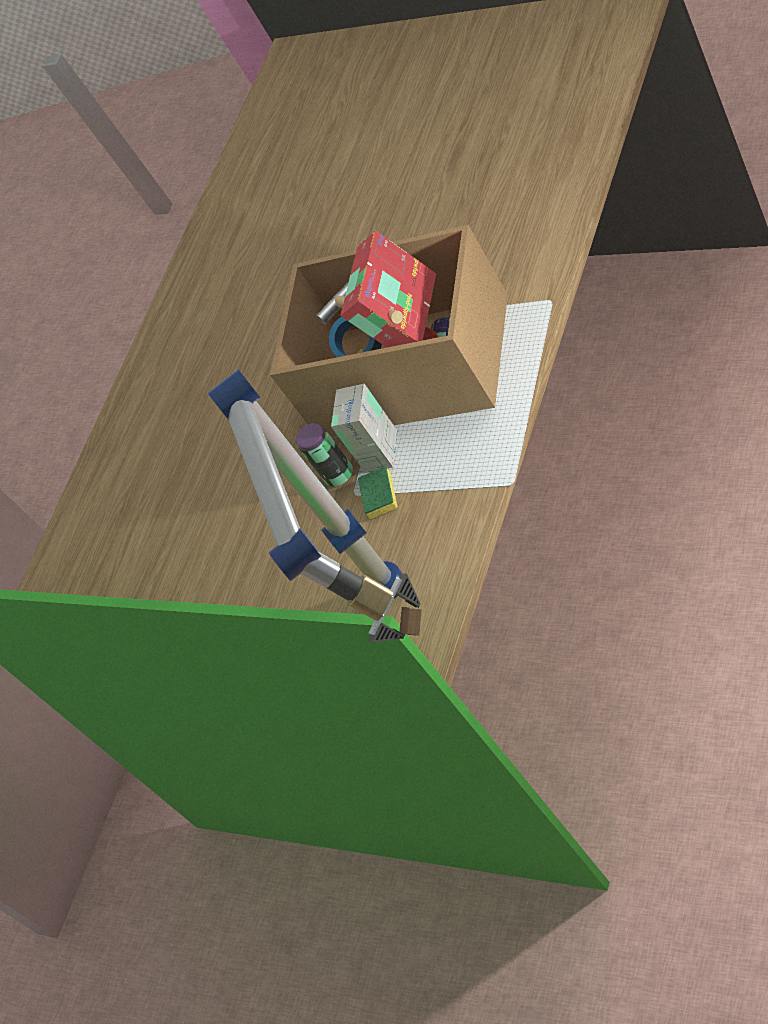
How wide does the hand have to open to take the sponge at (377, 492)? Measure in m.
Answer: Approximately 0.07 meters.
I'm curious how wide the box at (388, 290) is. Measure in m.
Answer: Around 0.17 meters, I'd say.
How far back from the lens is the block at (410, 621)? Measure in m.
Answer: Somewhere near 2.71 meters.
